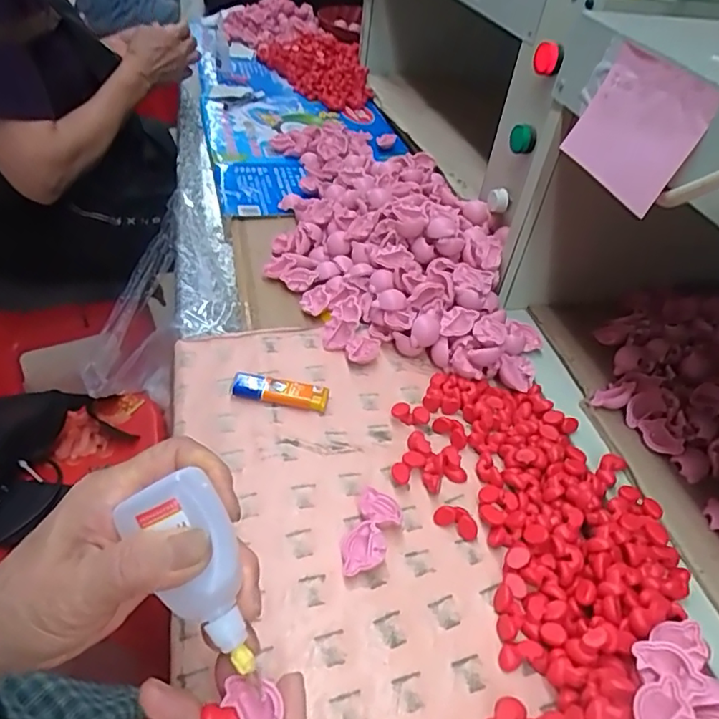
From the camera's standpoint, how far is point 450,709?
317mm

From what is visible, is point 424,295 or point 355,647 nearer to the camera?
point 355,647

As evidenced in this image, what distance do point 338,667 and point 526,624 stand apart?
120 mm

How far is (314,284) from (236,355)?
12.2 cm

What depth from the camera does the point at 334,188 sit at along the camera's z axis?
699mm

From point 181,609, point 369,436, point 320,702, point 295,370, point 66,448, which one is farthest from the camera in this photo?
point 66,448

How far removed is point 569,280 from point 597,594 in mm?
337

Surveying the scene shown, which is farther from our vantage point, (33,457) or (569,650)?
(33,457)

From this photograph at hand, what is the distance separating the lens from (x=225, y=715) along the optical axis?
0.25 metres

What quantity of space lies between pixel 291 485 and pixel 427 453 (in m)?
0.11

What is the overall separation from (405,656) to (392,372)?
0.24 metres

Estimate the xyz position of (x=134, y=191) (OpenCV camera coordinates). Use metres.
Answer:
(-0.384, -0.287, 0.960)

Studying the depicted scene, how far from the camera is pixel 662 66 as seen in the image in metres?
0.34

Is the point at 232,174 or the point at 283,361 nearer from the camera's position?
the point at 283,361

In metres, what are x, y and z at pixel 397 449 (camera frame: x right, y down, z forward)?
(0.030, 0.071, 0.447)

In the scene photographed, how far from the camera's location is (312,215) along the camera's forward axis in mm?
651

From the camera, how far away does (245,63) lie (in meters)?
1.20

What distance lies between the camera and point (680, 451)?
448 millimetres

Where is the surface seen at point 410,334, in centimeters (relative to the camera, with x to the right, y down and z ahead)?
(4.6, -2.2, 50.8)

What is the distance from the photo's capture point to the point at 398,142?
89.0 cm

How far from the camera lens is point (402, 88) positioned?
1119 mm

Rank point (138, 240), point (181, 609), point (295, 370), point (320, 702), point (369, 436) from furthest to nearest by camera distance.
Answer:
point (138, 240) → point (295, 370) → point (369, 436) → point (320, 702) → point (181, 609)

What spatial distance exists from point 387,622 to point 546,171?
1.247ft
